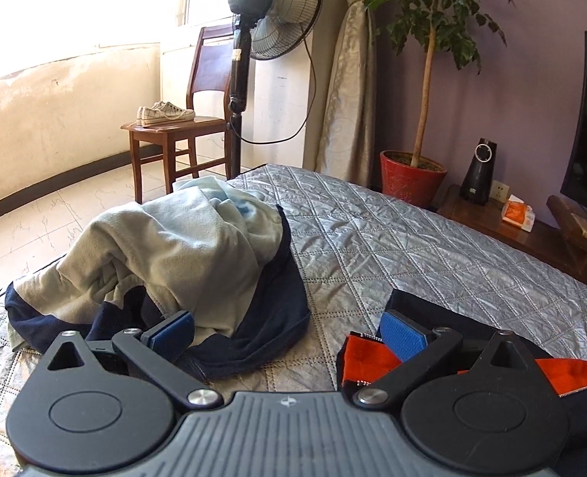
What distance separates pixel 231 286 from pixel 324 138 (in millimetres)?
859

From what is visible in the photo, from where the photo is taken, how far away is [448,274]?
0.30m

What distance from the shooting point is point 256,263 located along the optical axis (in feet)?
0.79

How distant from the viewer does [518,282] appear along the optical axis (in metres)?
0.28

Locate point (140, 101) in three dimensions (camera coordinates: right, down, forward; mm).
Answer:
(-1060, -964, 1641)

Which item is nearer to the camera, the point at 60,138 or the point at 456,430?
the point at 456,430

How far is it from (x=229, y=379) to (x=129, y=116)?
6.722 feet

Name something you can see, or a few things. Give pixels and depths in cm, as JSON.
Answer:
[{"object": "quilt", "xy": [386, 250], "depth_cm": 33.4}, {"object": "jacket", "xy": [371, 359], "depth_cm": 17.7}]

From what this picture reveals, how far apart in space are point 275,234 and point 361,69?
819 mm

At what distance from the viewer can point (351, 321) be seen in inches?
9.12

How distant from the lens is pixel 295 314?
22.1cm

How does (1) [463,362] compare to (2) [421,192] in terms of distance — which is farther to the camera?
(2) [421,192]

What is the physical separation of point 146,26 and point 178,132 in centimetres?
136.4

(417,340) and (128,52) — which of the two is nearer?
(417,340)

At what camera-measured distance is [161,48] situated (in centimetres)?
148.2

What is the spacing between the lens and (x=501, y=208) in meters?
0.84

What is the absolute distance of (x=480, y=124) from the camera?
35.19 inches

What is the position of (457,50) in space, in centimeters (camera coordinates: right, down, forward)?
(42.1, -48.1, 52.8)
